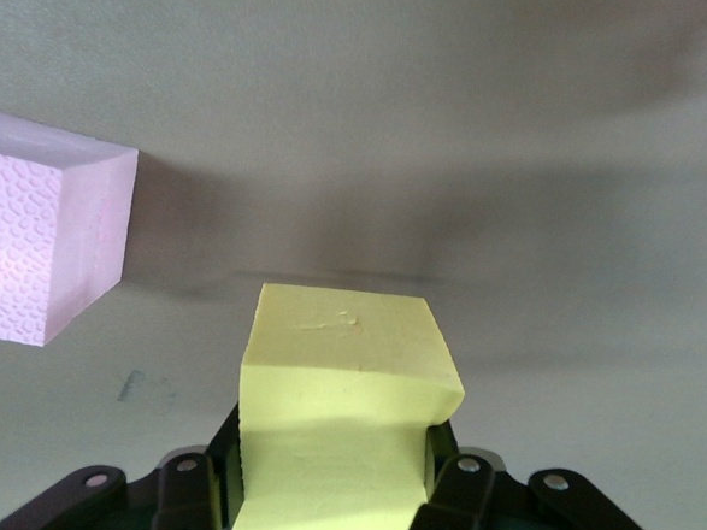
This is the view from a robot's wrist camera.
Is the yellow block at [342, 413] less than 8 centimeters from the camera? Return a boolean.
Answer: False
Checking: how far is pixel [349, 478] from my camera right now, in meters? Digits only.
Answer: 0.129
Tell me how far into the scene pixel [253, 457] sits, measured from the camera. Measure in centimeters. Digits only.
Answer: 12.5
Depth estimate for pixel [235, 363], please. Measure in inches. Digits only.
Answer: 9.1
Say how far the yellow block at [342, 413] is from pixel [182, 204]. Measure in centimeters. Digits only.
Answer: 12.5
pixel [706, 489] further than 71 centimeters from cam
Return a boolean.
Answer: False
